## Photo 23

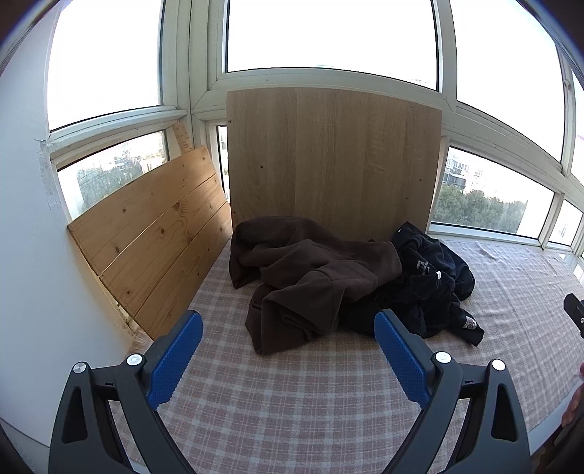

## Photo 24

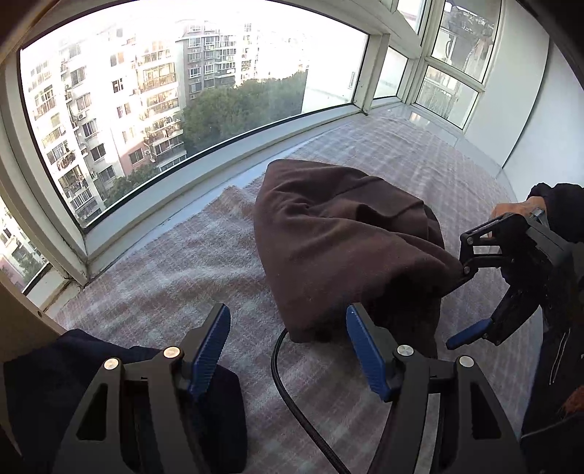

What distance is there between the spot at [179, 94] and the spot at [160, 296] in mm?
273

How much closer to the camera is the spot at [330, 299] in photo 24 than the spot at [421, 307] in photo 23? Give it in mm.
178

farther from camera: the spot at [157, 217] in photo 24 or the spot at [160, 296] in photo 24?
spot at [157, 217] in photo 24

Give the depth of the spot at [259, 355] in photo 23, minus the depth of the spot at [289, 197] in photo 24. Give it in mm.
81

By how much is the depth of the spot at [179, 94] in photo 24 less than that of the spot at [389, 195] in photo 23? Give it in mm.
289

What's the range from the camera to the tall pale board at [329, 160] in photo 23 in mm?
480

